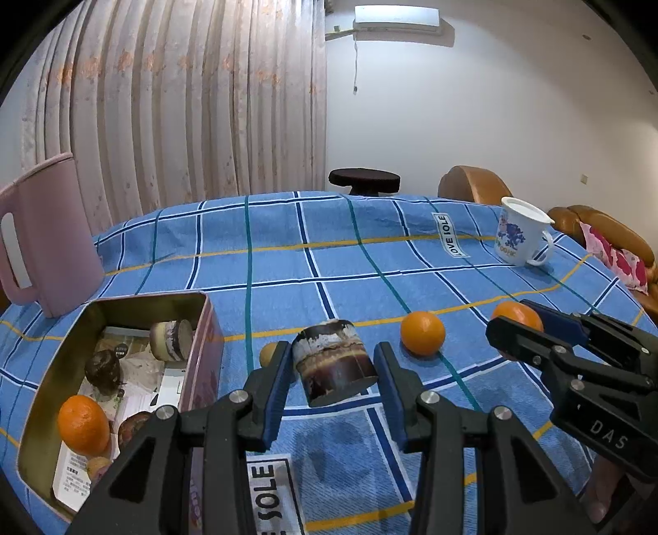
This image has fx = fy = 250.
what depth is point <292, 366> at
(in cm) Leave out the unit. 11.5
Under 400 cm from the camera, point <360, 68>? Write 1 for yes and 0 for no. 1
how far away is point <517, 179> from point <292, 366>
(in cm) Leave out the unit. 282.4
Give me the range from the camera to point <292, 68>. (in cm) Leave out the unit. 143.1
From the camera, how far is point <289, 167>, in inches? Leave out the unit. 74.5
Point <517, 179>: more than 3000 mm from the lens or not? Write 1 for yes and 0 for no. 0
